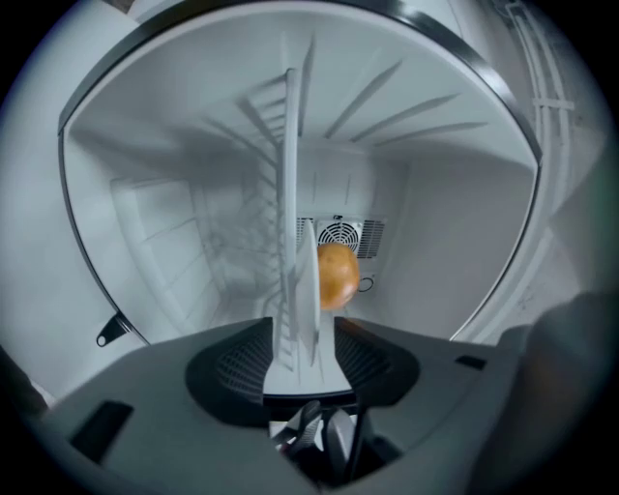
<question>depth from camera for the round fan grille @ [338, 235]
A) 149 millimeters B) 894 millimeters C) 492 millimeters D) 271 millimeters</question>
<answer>D</answer>
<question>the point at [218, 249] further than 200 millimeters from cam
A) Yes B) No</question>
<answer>A</answer>
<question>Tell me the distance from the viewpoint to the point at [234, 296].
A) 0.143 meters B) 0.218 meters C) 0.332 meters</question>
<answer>C</answer>
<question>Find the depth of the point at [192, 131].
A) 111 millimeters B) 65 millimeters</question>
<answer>A</answer>
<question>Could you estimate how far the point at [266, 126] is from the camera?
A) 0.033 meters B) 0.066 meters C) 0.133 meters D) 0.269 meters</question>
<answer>C</answer>
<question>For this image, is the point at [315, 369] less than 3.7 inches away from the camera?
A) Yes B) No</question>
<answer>B</answer>
